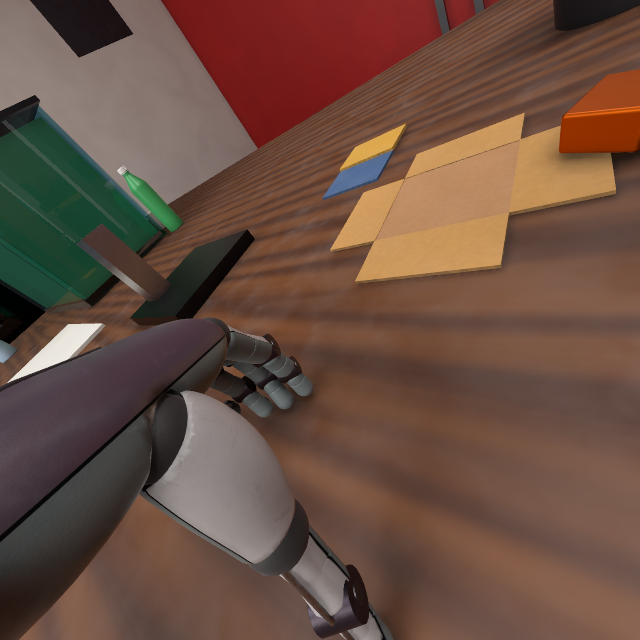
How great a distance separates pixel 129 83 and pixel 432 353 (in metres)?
3.591

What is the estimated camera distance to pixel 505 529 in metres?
0.121

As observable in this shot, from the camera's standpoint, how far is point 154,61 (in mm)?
2733

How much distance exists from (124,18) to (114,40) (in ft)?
0.833

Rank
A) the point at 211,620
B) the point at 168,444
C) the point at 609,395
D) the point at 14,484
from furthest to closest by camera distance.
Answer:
the point at 211,620
the point at 609,395
the point at 168,444
the point at 14,484

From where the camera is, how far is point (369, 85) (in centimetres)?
95.1

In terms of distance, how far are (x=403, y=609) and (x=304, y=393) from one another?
12.2cm

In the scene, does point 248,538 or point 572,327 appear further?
point 572,327

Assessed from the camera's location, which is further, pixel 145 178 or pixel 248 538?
pixel 145 178

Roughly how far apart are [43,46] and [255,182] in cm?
270.6

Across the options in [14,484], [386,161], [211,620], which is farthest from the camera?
[386,161]

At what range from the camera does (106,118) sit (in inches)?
96.24

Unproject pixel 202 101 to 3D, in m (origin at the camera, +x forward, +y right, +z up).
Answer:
(3.084, -1.216, 2.261)

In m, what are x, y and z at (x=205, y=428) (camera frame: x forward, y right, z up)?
(0.076, -0.029, -0.028)

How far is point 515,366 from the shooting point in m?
0.160

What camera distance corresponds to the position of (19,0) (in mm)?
2066

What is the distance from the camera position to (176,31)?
9.478 feet

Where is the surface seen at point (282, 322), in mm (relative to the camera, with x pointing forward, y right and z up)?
(311, -39, -3)

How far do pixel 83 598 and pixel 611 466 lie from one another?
32.9cm

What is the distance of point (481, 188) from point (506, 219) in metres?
0.063

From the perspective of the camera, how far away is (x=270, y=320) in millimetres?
326

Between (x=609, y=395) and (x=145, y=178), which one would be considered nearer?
(x=609, y=395)

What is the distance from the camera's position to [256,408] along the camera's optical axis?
21.3 cm
